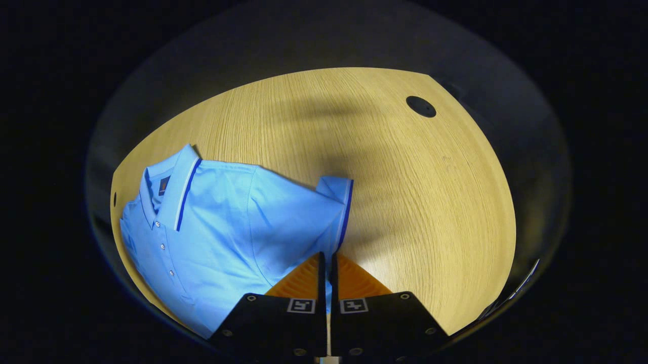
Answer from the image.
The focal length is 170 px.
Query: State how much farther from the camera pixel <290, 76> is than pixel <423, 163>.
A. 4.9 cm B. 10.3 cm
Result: A. 4.9 cm
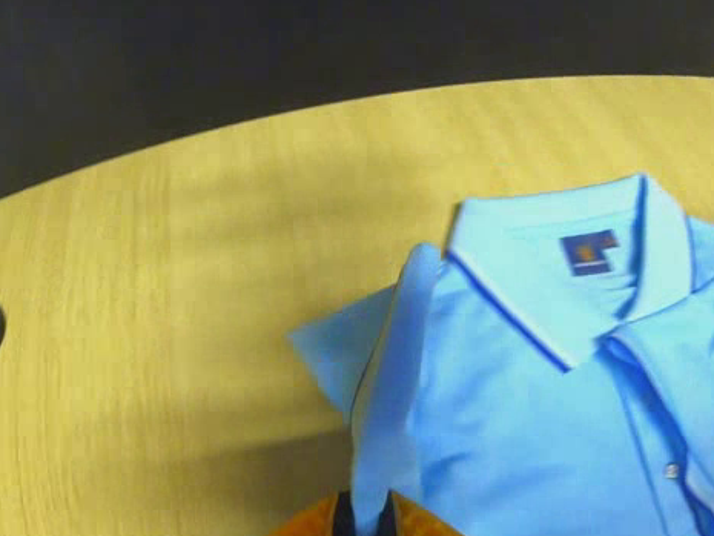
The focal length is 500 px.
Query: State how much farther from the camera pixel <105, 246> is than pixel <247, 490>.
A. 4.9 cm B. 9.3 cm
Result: B. 9.3 cm
